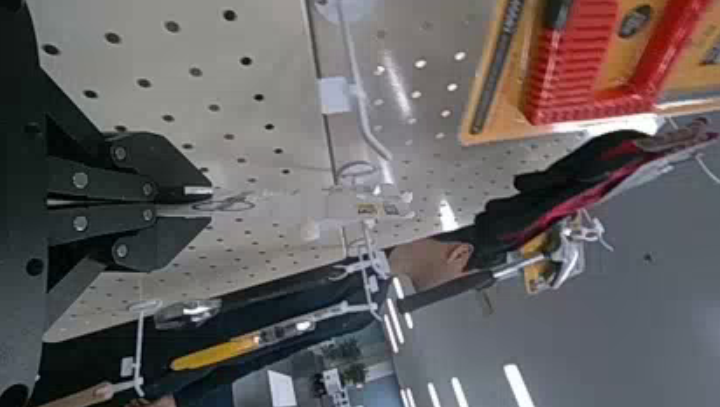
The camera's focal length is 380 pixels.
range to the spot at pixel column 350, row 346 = 7.724 m.
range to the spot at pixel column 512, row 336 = 2.934 m.
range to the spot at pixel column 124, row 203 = 0.115 m.
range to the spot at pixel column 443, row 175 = 0.403 m.
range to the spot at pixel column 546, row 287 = 0.537 m.
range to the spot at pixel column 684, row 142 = 0.315 m.
